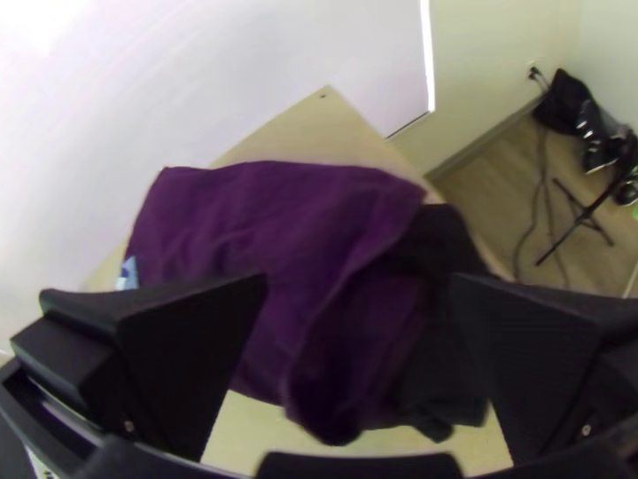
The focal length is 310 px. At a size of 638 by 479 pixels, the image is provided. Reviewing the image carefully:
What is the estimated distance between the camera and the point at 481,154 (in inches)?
47.73

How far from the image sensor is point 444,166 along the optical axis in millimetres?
1156

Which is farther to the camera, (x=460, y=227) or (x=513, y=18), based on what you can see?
(x=513, y=18)

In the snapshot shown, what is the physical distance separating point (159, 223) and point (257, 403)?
0.727 feet

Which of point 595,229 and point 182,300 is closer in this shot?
point 182,300

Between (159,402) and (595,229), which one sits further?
(595,229)

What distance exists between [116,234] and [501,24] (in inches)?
45.69

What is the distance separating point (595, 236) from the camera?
3.007 feet

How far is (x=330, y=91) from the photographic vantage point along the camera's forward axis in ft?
1.370

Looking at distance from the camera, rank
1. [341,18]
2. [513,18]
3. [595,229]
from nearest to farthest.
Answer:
[341,18] → [513,18] → [595,229]

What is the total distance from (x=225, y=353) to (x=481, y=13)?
878mm

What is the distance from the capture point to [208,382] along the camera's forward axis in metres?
0.075

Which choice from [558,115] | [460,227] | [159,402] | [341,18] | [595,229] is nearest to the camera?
[159,402]

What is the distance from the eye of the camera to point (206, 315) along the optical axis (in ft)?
0.243

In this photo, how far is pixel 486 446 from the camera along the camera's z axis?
216 mm

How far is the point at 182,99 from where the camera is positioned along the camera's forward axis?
17.67 inches

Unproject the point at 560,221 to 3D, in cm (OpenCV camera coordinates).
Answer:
(102.4, -4.8, 100.5)

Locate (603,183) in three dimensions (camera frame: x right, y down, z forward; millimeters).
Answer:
(1334, -223, 950)

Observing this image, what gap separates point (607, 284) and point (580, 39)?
1119 millimetres

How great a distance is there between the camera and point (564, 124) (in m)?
1.042

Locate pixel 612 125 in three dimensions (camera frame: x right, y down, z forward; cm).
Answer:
(140.6, -51.0, 87.1)

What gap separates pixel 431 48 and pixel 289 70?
37.1cm

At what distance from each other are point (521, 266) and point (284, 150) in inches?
42.66
